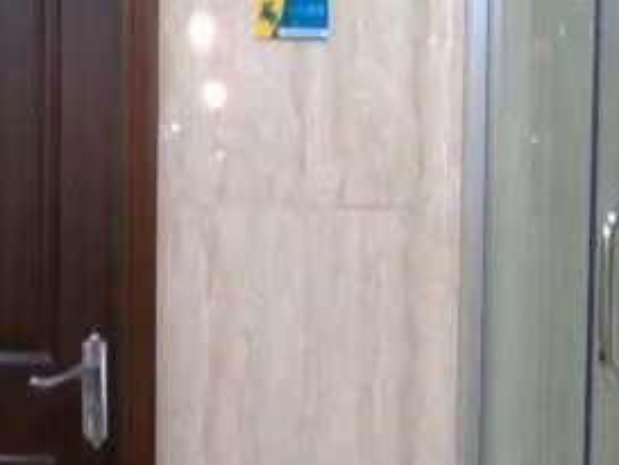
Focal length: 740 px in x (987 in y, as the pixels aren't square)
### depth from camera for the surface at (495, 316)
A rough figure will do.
Around 48 inches

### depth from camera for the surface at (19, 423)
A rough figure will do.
Around 49 inches

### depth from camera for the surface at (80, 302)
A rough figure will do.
Around 50 inches

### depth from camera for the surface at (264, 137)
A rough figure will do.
Around 48 inches

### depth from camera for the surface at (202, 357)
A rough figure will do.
Around 47 inches

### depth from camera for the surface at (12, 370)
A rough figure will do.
Around 49 inches

